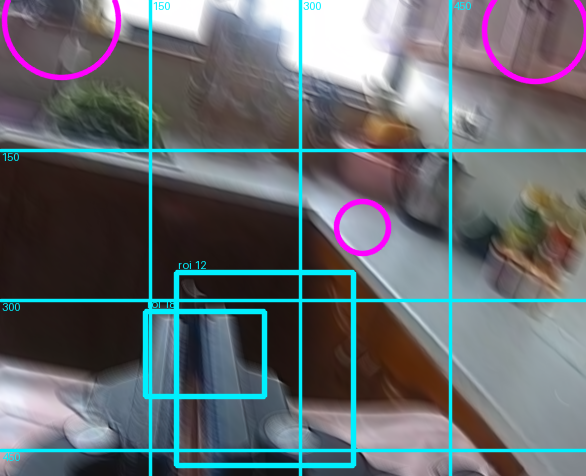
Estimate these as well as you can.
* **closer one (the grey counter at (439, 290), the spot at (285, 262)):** the grey counter at (439, 290)
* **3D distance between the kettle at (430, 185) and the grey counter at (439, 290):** 0.5 metres
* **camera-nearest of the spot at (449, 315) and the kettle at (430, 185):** the spot at (449, 315)
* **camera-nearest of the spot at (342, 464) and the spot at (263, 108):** the spot at (342, 464)
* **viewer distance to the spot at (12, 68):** 1.5 metres
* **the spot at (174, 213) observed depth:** 1.3 metres
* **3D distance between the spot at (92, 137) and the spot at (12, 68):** 0.5 metres
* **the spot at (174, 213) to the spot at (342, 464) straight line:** 1.3 metres
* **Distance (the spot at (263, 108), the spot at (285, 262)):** 0.5 metres
